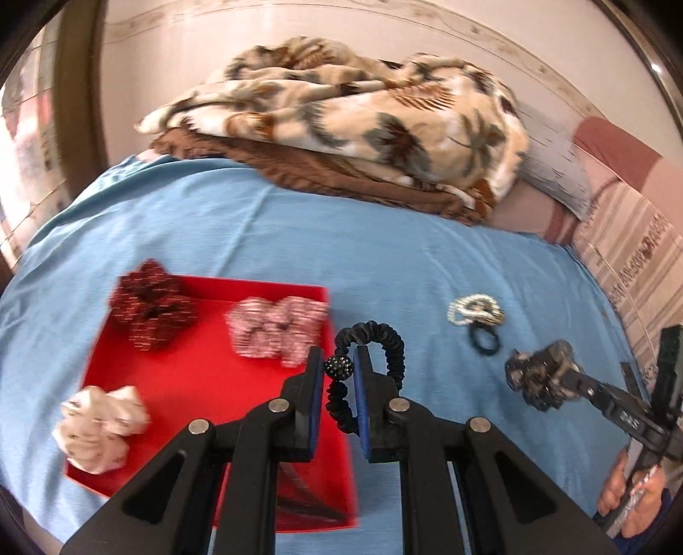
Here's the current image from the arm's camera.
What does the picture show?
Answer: A gripper holds a dark beaded hair tie over a bed with a blue sheet, where scrunchies sit in a red tray and other hair ties lie nearby, while a second gripper holds another item on the right.
Measure the red tray at (205,384) to the black beaded scrunchie at (395,350), straight line. Use millimeters. Leave out the unit.
Answer: 177
Nearer to camera: point (176,109), or point (232,338)?
Answer: point (232,338)
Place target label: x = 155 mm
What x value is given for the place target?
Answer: The place target's x value is 155 mm.
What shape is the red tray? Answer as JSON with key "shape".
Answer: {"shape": "rectangular"}
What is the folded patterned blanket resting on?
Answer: The patterned blanket is resting on a brown blanket or cloth on the bed.
Seen from the camera, which is farther off, the red tray at (205,384) or the black beaded scrunchie at (395,350)?
Answer: red tray
From this vantage point, how far off is point (326,222), in millimeters? Leave out the unit.
Answer: 436
